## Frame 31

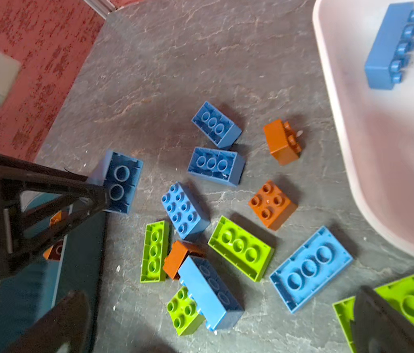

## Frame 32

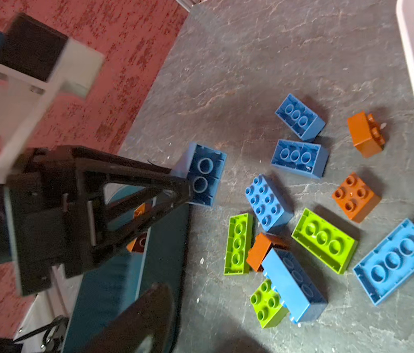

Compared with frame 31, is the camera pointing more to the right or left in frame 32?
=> Left
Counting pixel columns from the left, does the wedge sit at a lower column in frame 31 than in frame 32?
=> Yes
